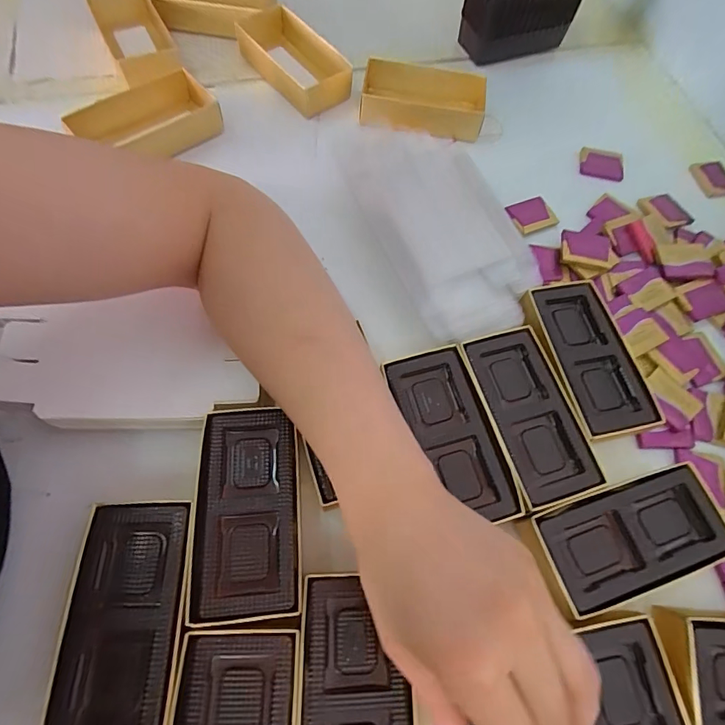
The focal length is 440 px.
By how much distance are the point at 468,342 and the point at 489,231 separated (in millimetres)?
99

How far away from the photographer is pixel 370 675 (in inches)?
8.95

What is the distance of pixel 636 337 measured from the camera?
326mm

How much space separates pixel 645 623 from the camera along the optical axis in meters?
0.239

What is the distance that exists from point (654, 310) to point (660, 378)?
0.199 feet

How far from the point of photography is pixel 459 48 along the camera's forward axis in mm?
478

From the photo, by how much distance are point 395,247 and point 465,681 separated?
280 millimetres

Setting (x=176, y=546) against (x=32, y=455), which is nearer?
(x=176, y=546)

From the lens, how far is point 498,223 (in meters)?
0.347

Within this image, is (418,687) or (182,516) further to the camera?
(182,516)

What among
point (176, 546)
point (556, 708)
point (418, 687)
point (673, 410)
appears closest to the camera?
point (556, 708)

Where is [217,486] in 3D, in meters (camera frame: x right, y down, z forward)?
(-0.084, 0.072, 0.256)

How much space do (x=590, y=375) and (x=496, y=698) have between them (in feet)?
0.690

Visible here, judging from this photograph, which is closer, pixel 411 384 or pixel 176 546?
pixel 176 546

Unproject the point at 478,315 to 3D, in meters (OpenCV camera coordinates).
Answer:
(0.083, -0.034, 0.317)

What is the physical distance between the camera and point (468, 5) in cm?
46.6

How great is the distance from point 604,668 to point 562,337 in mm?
200

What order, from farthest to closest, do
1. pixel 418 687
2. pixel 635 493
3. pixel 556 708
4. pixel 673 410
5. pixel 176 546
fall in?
1. pixel 673 410
2. pixel 635 493
3. pixel 176 546
4. pixel 418 687
5. pixel 556 708

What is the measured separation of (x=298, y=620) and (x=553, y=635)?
0.124 metres

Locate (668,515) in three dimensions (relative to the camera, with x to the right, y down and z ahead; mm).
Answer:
(188, 94, 271)

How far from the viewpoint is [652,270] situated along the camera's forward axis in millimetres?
365

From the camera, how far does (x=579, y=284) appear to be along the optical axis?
13.01 inches

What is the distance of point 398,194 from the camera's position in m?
0.363
